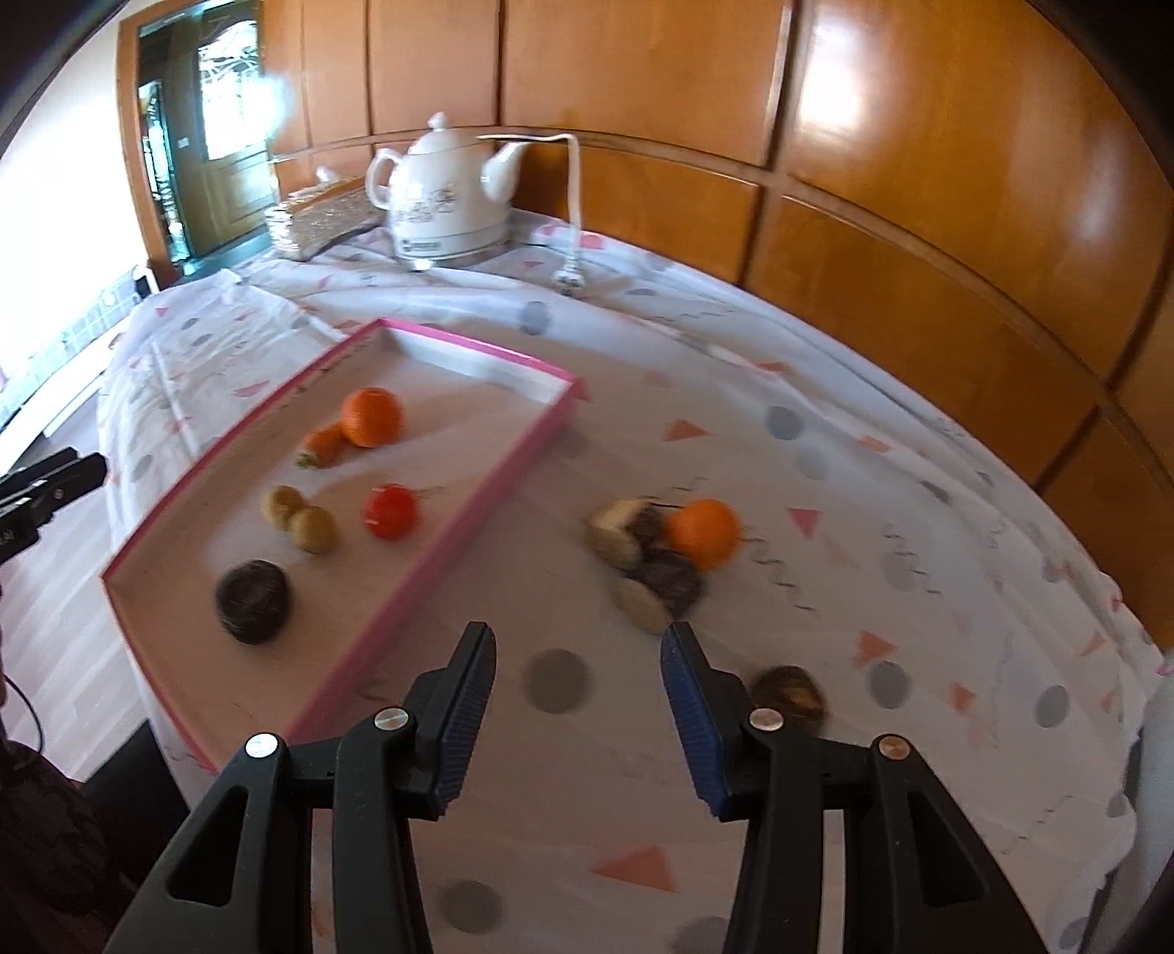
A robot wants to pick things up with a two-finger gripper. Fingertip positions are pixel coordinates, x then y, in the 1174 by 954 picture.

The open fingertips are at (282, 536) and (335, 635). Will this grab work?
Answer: No

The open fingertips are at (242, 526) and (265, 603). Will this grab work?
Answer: No

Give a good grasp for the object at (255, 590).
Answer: [[201, 622], [332, 599]]

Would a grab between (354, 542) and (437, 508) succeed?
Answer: Yes

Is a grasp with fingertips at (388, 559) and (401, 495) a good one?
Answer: Yes

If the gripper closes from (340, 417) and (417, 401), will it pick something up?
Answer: No

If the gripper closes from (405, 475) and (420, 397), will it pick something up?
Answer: No

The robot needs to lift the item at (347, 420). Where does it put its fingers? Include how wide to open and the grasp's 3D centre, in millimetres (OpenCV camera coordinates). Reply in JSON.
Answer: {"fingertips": [[337, 443], [417, 429]], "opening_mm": 56, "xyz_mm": [-131, -50, 270]}

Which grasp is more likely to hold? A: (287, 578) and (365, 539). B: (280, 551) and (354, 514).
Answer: B

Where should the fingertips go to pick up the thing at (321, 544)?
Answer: [[289, 545], [348, 549]]

